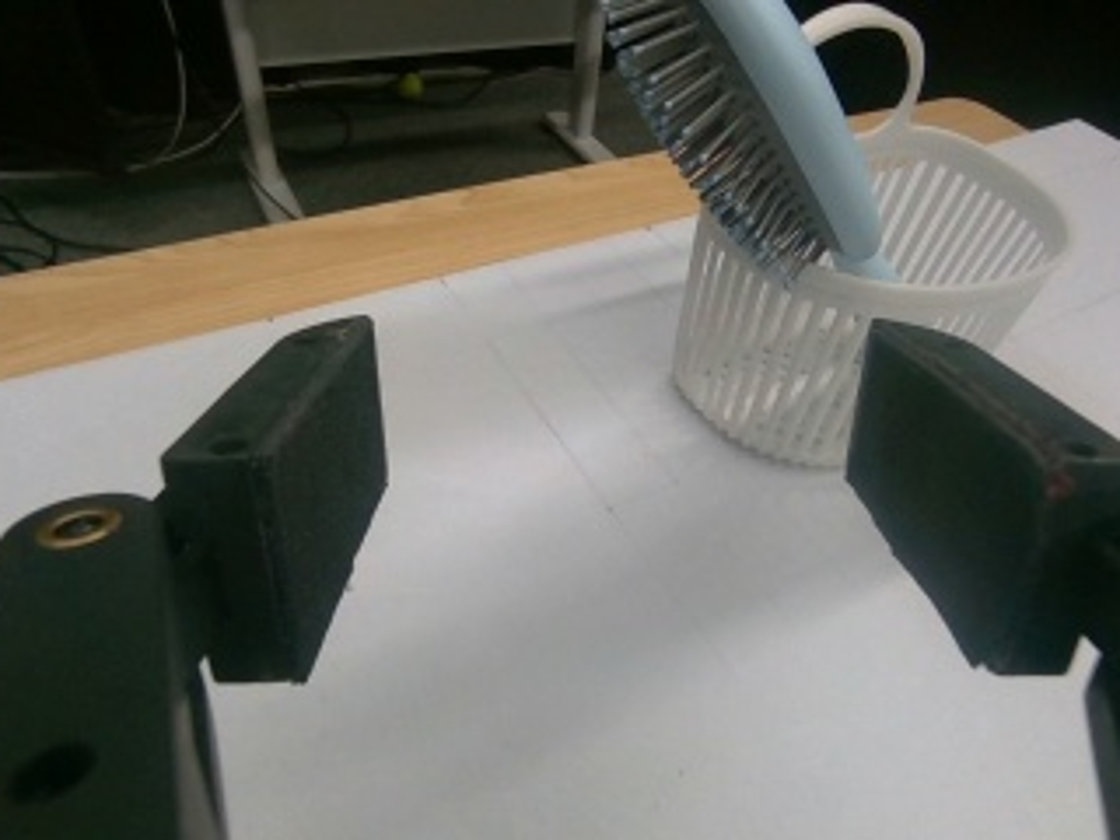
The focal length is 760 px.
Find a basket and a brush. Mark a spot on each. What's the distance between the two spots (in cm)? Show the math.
Basket: pixel (768, 344), depth ≈ 26.5 cm
Brush: pixel (719, 61), depth ≈ 18.0 cm
Gap in the image plane ≈ 6.7 cm
Depth gap = 26.5 - 18.0 = 8.5 cm
Straight-line distance = sqrt(gap in the image plane^2 + depth gap^2) = sqrt(6.7^2 + 8.5^2) = 10.8 cm
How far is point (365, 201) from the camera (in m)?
1.588
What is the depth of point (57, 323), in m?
0.337
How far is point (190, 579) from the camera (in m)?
0.073
